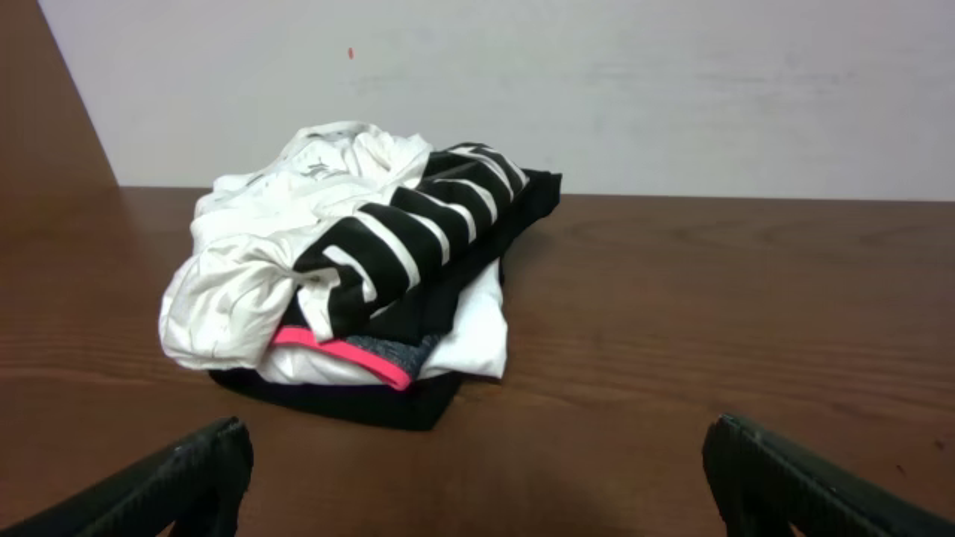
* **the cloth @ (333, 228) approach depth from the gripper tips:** 0.182 m
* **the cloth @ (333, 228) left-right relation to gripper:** left
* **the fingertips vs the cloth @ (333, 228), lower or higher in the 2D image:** lower
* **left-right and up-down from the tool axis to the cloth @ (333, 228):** left: 0.082 m, down: 0.027 m
